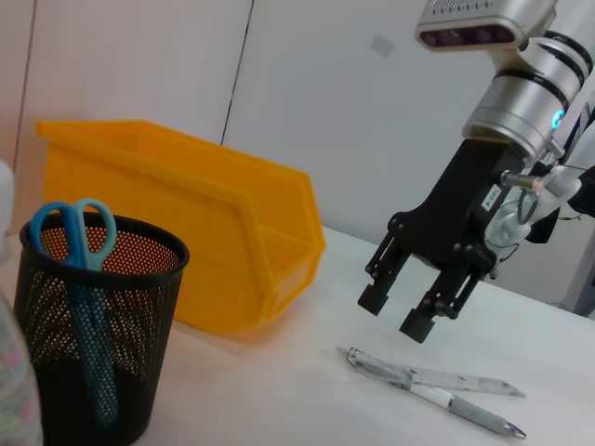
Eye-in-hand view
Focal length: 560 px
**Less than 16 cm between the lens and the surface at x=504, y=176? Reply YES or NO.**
NO

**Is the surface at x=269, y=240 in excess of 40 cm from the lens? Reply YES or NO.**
YES

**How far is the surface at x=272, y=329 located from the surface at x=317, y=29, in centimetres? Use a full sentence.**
Taking depth into account, the surface at x=272, y=329 and the surface at x=317, y=29 are 49 cm apart.

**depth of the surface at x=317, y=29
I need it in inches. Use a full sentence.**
The camera sees the surface at x=317, y=29 at a depth of 31 in.

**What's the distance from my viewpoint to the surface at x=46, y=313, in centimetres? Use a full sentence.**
In this image, the depth of the surface at x=46, y=313 is roughly 28 cm.

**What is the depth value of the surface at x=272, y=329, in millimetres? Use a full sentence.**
The depth of the surface at x=272, y=329 is 478 mm.

